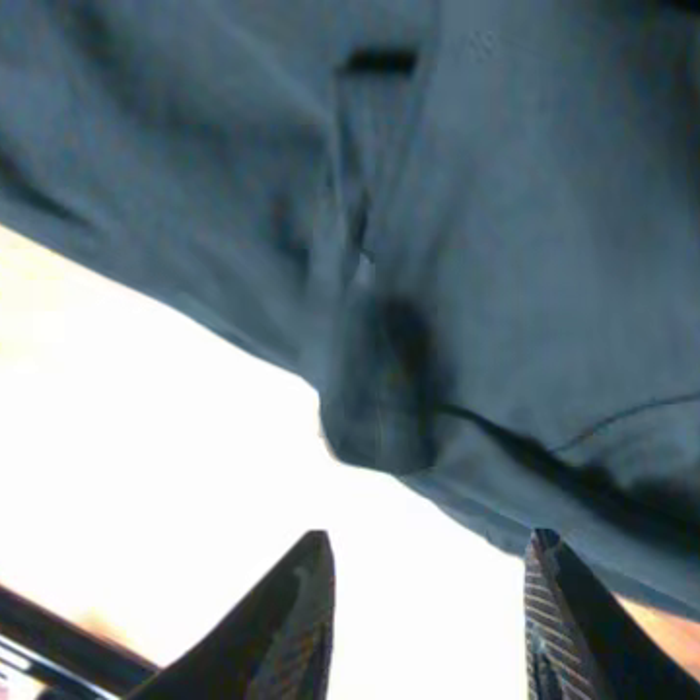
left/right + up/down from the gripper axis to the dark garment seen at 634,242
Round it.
Move the gripper 0.04 m to the right and 0.04 m up.

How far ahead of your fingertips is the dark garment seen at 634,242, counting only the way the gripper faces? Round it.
Close to 0.06 m.

